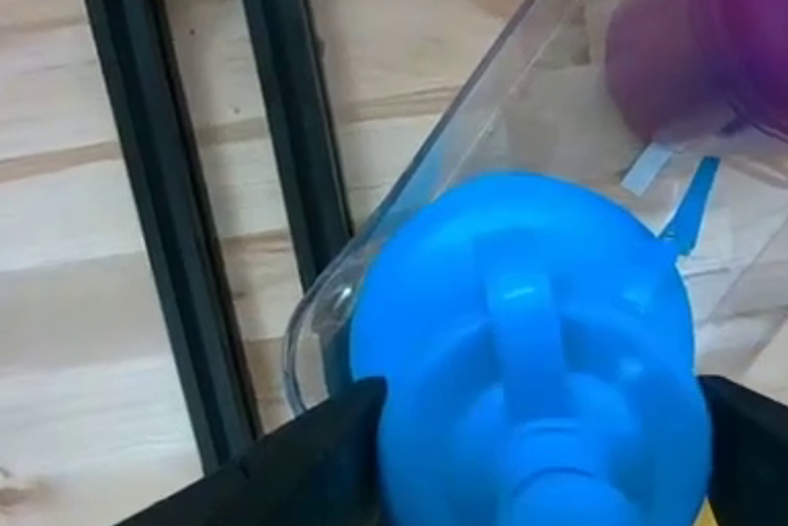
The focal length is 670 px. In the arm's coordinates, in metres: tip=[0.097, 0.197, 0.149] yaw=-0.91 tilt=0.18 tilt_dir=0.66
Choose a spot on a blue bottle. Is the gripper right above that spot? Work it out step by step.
Blue bottle: at (529, 381)
Spot straight below the gripper: (546, 399)
Offset right in the picture ≈ -0.005 m
Offset up in the picture ≈ 0.014 m
Picture right, in the arm's axes = (cos(yaw), sin(yaw)) = (cos(-0.91), sin(-0.91)) = (0.614, -0.790)
Picture up, in the arm's axes = (-sin(yaw), cos(yaw)) = (0.790, 0.614)
Move = offset right × picture right + offset up × picture up = -0.005 × (0.614, -0.790) + 0.014 × (0.790, 0.614) = (0.008, 0.013) m
Target = tip + move = (0.097, 0.197) + (0.008, 0.013) = (0.105, 0.210) m
Length of the move = √(0.008² + 0.013²) = 0.015 m
Lined up (within 0.02 m)? 0.015 < 0.02, so yes
